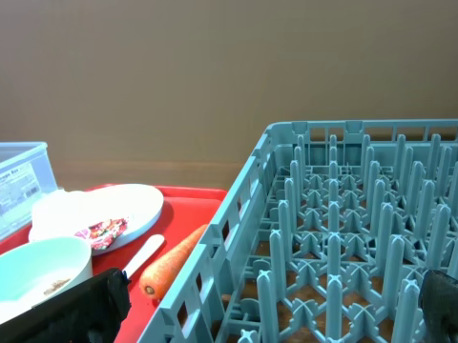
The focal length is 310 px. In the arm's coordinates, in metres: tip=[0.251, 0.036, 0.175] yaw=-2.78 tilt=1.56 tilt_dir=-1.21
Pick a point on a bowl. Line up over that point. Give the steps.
Bowl: pixel (46, 266)
Where the gripper would land: below the image
Gap right in the image ≈ -0.278 m
Gap up in the image ≈ 0.206 m
Image right, in the arm's axes = (cos(yaw), sin(yaw)) = (cos(-2.78), sin(-2.78)) = (-0.935, -0.354)
Image up, in the arm's axes = (-sin(yaw), cos(yaw)) = (0.354, -0.935)
Move = gap right · image right + gap up · image up = -0.278 · (-0.935, -0.354) + 0.206 · (0.354, -0.935) = (0.333, -0.094) m
Goal = tip + move = (0.251, 0.036) + (0.333, -0.094) = (0.584, -0.058) m
Length of the move = √(0.333² + (-0.094)²) = 0.346 m
Lined up before moving (within 0.02 m)? 0.346 ≥ 0.02, so no
